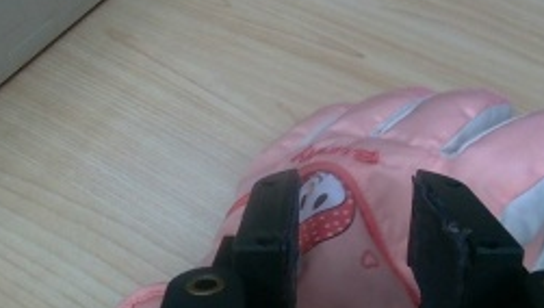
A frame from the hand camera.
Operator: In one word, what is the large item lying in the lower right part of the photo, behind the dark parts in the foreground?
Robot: Glove
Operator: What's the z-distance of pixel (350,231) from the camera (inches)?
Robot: 4.5
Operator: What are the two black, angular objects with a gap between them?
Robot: They are the jaws of a gripper.
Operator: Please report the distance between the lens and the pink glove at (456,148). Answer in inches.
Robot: 5.3
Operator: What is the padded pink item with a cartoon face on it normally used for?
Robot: Keeping a hand warm
